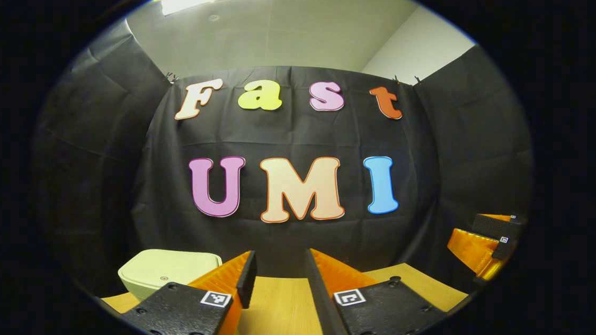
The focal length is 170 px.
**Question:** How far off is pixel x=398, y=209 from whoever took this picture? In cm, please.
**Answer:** Close to 66.5cm.

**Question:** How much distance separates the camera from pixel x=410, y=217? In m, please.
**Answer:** Somewhere near 0.644m.

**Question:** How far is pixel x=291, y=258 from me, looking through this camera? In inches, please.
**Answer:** About 24.5in from the camera.

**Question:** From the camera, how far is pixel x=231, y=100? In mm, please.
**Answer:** I'd say 756mm.

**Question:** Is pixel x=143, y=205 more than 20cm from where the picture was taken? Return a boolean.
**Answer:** true

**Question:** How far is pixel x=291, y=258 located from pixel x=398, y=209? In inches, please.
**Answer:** It comes to 21.3in.

